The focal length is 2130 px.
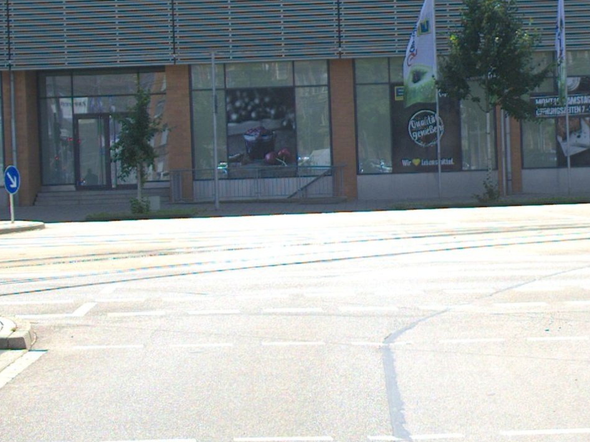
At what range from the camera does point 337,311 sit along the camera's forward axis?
19381mm

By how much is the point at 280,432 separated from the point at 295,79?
58.4 meters

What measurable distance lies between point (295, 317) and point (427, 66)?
4900 centimetres

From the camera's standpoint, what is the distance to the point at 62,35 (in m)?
69.5

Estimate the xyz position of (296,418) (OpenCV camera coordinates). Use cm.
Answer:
(1, 111, 1210)

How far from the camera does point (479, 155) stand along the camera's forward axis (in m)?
69.4

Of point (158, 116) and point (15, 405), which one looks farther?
point (158, 116)

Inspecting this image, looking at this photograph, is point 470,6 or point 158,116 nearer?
point 158,116

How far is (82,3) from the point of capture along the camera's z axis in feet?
228

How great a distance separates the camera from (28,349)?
52.8 feet

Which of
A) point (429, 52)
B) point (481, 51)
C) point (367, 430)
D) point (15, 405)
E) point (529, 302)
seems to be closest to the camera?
point (367, 430)

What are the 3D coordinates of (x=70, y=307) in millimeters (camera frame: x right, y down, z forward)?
(-2129, 814, 20328)

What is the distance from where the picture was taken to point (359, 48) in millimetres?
68987

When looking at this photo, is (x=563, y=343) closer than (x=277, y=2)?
Yes

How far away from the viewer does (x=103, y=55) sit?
228ft

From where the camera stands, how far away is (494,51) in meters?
60.2

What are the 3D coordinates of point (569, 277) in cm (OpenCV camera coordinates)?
(294, 60, 2282)

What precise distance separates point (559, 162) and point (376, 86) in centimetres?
643

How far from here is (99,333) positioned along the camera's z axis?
57.4ft

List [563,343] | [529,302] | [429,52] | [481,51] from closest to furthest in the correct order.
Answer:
[563,343] → [529,302] → [481,51] → [429,52]

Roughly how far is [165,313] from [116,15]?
5068 centimetres

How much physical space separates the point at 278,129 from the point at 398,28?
5.11 meters

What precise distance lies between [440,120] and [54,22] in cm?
1293
